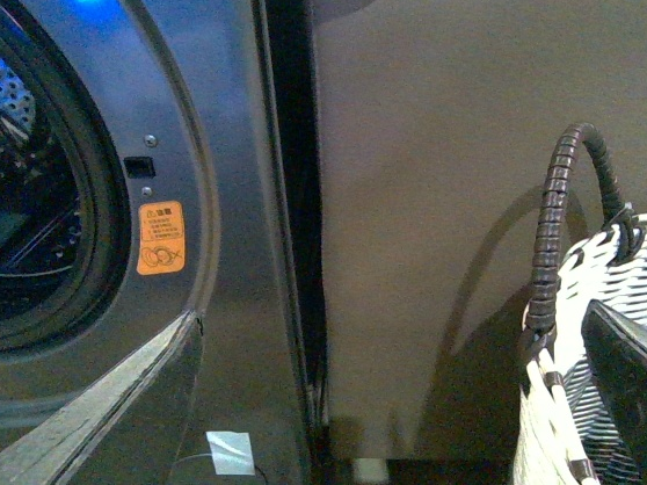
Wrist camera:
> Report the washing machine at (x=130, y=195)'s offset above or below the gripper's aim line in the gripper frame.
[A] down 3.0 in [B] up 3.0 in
A
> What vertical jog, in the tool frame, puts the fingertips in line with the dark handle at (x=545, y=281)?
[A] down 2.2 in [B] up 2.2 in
A
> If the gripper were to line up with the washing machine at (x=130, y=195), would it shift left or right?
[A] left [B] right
A
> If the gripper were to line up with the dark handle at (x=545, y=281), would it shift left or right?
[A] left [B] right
B
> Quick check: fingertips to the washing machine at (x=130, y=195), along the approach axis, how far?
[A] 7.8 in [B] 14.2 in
A
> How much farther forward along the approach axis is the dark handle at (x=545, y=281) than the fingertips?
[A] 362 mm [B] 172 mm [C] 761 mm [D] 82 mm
D
